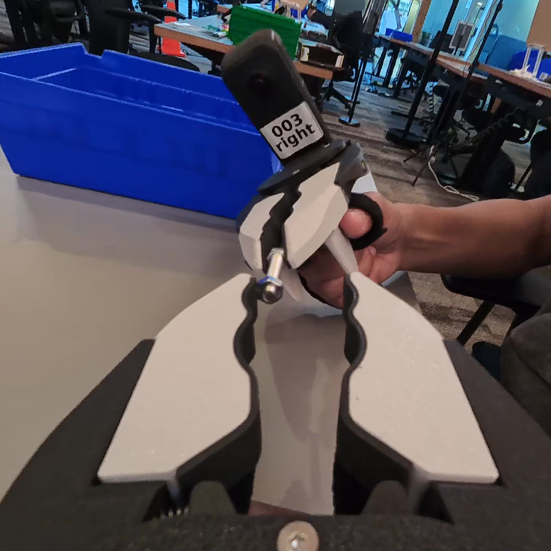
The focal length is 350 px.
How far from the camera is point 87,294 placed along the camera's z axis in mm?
288

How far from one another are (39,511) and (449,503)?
2.63 inches

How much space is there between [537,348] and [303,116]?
0.264 metres

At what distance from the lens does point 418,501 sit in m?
0.059

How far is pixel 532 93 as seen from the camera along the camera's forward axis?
1921mm

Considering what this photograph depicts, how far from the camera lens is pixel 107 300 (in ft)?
0.938

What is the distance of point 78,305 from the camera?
0.278 meters

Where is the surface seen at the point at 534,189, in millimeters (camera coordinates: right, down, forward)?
(1632, -532, 2103)

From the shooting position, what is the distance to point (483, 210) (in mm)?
376

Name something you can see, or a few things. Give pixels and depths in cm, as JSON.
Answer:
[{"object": "grey table", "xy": [23, 292], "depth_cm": 28.1}, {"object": "blue plastic bin", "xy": [113, 130], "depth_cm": 36.5}, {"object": "silver bolt", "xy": [273, 265], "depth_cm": 16.0}, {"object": "nut", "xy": [270, 290], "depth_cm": 14.7}]

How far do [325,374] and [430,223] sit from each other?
0.660 feet

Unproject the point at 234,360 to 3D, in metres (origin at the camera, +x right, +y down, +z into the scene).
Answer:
(-0.010, 0.021, 0.086)

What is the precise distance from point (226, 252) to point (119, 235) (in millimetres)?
104

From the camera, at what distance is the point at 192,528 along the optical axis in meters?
0.049

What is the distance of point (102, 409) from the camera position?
0.075 m
